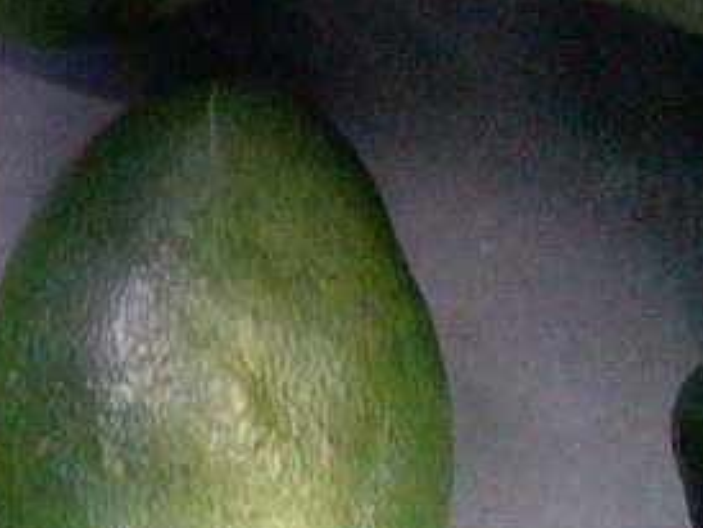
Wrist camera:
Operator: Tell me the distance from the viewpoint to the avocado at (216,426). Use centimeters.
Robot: The camera is 10.5 centimeters from the avocado at (216,426).
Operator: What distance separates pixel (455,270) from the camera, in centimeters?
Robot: Close to 16.6 centimeters.
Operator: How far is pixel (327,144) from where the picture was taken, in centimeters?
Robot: Maybe 12.4 centimeters.
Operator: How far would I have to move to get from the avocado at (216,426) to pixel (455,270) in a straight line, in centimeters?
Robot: My estimate is 7.0 centimeters.
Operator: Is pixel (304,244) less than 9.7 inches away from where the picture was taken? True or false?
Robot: True
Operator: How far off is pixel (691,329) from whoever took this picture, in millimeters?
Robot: 173 millimeters or so.
